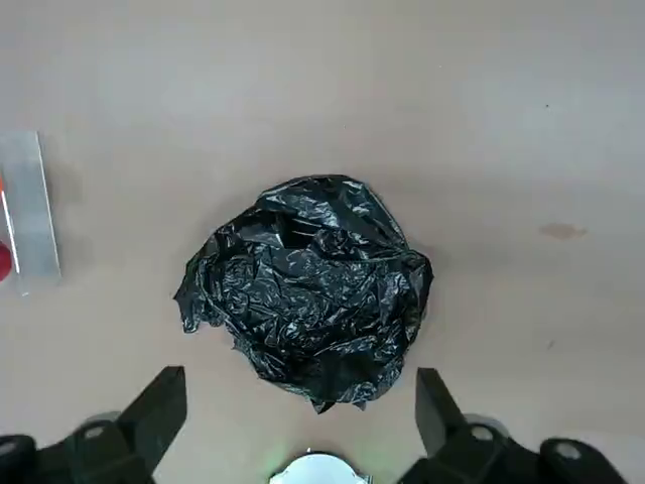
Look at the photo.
Question: So how far away from us is the black bag at <316, 284> in this picture? Reply in plain English.
Answer: 0.626 meters or so.

Question: Would you mind estimating how wide the black bag at <316, 284> is? Reply in plain English.
Answer: 0.339 meters, roughly.

